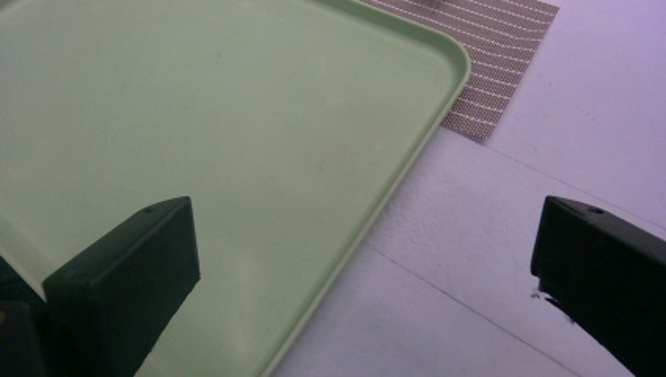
Say which is more distant from the camera: the point at (572, 286) or the point at (303, 33). Answer: the point at (303, 33)
Say which is more distant from the camera: the point at (506, 252) or the point at (358, 157). Answer: the point at (358, 157)
Say which is more distant from the camera: the point at (643, 93) or the point at (536, 344). Answer: the point at (643, 93)
distance from camera to the point at (358, 183)? Answer: approx. 195 millimetres
What is the direct line distance between the point at (358, 157) and the point at (572, 286)? Answer: approx. 135 millimetres
Could you tell me how far apart the point at (536, 344) and the point at (358, 183) really are? Answer: approx. 115 millimetres
